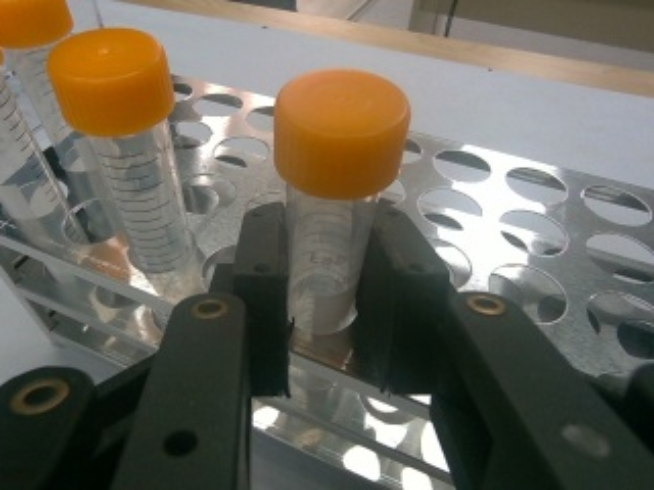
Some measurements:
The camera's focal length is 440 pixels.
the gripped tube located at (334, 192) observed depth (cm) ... 6.6
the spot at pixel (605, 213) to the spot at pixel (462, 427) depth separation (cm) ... 7.8
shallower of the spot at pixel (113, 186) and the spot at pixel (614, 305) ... spot at pixel (113, 186)
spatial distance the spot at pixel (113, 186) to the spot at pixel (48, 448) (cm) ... 5.7
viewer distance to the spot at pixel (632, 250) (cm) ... 13.5
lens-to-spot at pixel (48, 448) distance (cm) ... 4.8
